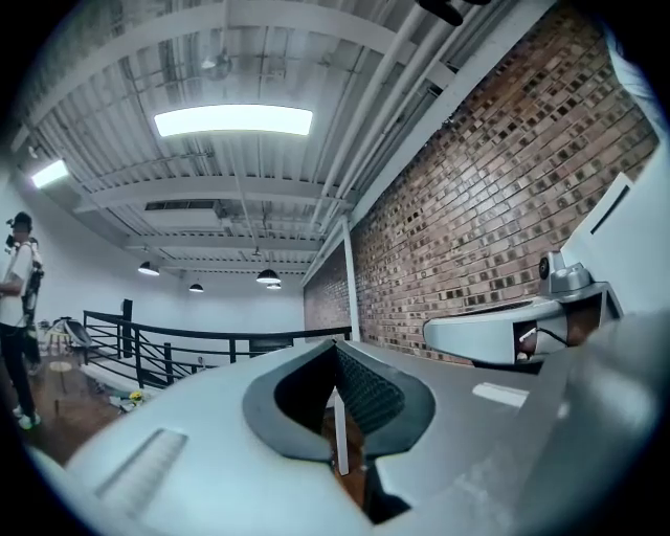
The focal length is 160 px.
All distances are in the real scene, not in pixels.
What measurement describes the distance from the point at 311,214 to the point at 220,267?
4004 mm

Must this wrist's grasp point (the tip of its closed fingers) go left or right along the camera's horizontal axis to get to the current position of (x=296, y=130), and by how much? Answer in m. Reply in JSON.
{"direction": "left", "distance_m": 0.277}

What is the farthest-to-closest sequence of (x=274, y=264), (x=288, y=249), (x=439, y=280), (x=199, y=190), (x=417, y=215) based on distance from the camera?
1. (x=274, y=264)
2. (x=288, y=249)
3. (x=199, y=190)
4. (x=417, y=215)
5. (x=439, y=280)

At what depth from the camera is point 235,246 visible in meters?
3.293

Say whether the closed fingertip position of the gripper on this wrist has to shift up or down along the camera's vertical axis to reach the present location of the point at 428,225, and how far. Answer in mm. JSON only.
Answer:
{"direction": "up", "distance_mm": 354}

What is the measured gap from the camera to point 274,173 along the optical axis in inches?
74.95

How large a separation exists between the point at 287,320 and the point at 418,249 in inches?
206.93

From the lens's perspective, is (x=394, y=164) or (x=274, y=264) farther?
(x=274, y=264)

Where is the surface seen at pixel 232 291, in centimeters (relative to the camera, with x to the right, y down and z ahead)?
(-366.3, 91.9, 504.3)

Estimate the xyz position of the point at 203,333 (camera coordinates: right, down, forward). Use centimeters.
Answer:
(-152.0, 78.0, 143.0)

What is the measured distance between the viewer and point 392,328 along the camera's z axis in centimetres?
141.7

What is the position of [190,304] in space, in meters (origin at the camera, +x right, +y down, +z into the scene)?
(-5.153, 1.358, 4.358)

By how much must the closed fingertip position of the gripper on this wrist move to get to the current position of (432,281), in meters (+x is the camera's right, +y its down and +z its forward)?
(0.684, 0.055, 0.911)

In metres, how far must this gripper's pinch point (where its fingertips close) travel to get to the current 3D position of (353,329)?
1.880

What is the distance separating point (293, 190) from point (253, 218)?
3.138 feet

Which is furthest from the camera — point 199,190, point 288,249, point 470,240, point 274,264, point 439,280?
point 274,264

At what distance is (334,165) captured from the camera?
1.496 m

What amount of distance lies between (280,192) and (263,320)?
4.640 meters

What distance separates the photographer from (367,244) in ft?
6.305

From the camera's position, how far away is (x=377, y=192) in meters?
1.717

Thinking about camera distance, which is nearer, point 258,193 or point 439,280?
point 439,280

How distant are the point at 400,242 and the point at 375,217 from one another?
0.541 metres

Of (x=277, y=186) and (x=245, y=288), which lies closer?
(x=277, y=186)

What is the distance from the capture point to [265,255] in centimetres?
456.1

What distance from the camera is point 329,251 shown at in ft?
11.427

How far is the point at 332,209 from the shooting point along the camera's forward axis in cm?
218.0

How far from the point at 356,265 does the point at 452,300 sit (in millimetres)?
1429
